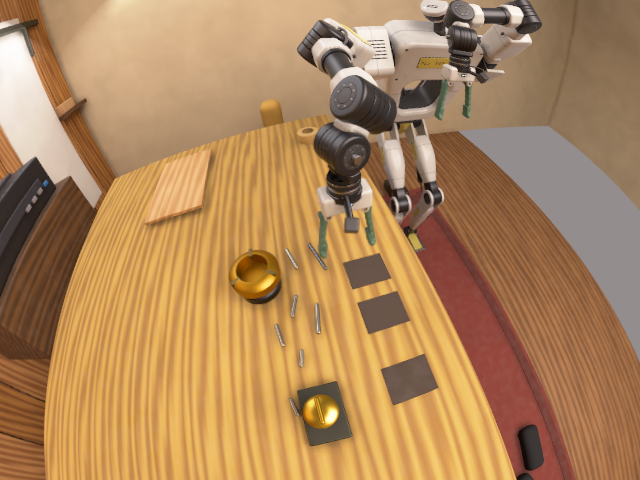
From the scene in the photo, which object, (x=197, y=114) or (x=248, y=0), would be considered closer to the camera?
(x=248, y=0)

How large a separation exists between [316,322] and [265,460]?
1.149 ft

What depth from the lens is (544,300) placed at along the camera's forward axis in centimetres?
138.9

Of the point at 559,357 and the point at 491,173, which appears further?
the point at 491,173

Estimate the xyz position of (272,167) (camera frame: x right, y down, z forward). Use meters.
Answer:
(-0.199, -0.304, 1.103)

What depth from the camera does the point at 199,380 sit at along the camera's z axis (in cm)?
56.4

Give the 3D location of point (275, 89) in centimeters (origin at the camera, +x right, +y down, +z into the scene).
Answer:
(-39.0, -132.0, 211.9)

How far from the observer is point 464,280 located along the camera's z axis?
1580 mm

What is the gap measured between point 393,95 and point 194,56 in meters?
1.757

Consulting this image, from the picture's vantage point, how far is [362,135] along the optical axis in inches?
16.19

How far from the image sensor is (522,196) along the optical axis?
2.038 m

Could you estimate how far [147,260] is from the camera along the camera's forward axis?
83.9cm

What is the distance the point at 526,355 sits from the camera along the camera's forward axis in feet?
3.881

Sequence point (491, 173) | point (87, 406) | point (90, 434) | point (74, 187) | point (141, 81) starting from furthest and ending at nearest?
point (491, 173), point (141, 81), point (74, 187), point (87, 406), point (90, 434)

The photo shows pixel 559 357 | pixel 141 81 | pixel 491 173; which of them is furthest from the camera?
pixel 491 173

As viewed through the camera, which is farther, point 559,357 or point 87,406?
point 559,357

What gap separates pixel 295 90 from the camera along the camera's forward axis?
7.118ft

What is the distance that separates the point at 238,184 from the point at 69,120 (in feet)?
6.632

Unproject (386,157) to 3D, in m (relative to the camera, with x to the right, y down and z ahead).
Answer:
(0.336, -0.417, 1.308)

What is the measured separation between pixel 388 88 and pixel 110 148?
2567mm

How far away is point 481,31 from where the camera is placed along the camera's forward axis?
1900mm

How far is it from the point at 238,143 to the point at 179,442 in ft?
4.221

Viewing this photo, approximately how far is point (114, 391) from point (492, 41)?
5.604 ft
